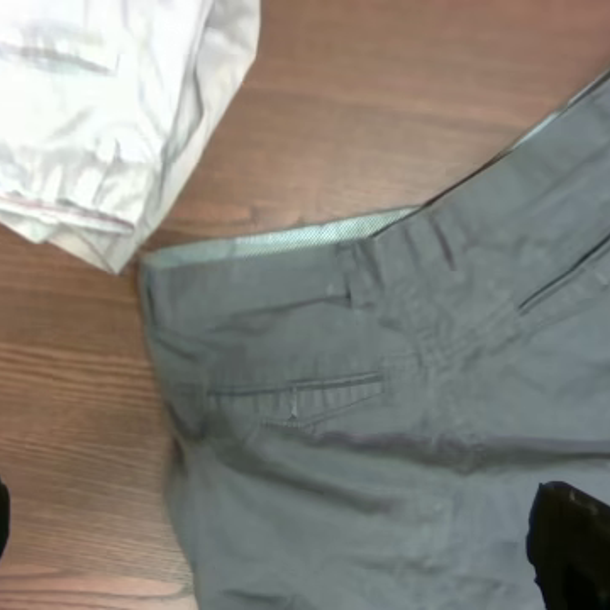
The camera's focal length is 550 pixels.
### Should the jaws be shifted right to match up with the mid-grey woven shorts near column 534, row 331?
Yes.

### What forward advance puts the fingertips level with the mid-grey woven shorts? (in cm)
29.3 centimetres.

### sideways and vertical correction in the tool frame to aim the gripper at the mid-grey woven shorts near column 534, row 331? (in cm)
19.8 centimetres to the right, 12.7 centimetres down.

